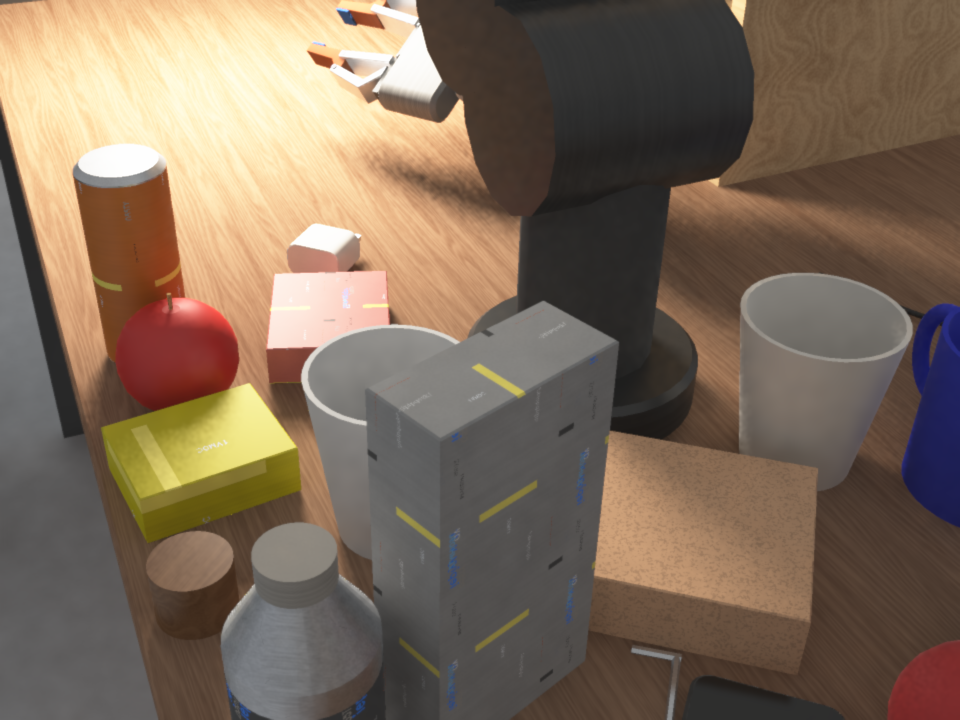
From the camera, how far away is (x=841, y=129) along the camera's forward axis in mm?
1001

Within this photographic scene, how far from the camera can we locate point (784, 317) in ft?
2.181

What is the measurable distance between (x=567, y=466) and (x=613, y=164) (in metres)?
0.189

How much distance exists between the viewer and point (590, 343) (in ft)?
1.445

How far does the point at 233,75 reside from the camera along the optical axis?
1157 millimetres

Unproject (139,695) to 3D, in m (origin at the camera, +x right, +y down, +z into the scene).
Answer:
(-0.378, 0.372, 1.286)

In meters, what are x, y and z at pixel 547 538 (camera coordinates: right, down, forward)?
(0.027, 0.072, 0.469)

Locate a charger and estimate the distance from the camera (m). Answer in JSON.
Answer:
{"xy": [323, 250], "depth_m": 0.813}

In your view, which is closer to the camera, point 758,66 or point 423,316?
point 423,316

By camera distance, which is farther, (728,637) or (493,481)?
(728,637)

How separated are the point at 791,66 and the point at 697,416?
1.238 ft

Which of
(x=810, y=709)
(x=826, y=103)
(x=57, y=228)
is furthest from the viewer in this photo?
(x=826, y=103)

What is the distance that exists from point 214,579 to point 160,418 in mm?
135

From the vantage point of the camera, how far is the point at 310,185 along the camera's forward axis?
0.956 m

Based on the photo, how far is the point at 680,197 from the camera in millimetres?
952

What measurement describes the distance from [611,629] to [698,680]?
0.161 ft

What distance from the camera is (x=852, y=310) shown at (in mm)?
654

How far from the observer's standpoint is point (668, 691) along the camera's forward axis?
529 mm
